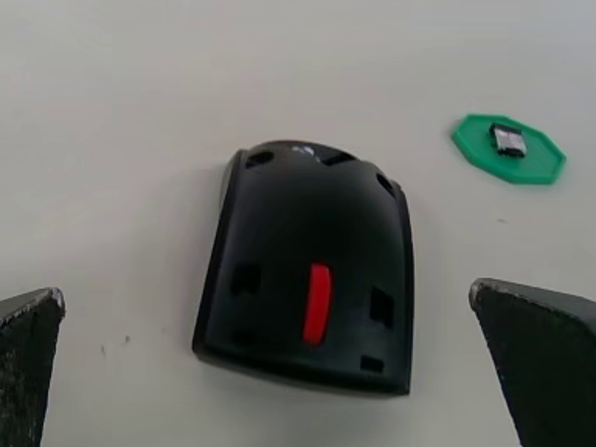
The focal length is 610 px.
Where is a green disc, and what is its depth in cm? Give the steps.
Pixel: (540, 166)
Opposite edges: (458, 125), (559, 172)
Span in pixels = √((559 − 458)² + (172 − 125)²) = 111 px
Actual span ≈ 4.8 cm
Distance = focal length × actual span / span in pixels = 610 × 4.8 / 111 = 26.4 cm
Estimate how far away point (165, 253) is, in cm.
20.4
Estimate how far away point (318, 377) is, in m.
0.157
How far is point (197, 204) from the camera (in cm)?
22.4
